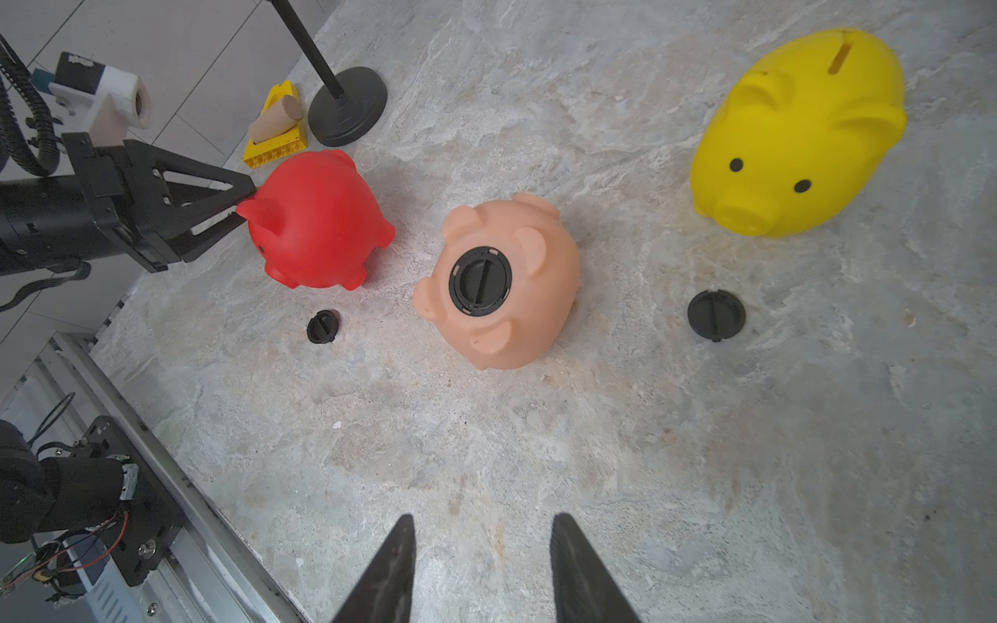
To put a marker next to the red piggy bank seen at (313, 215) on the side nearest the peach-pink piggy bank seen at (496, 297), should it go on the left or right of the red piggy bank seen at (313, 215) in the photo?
right
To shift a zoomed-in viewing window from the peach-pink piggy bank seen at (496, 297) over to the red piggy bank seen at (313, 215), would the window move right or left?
left
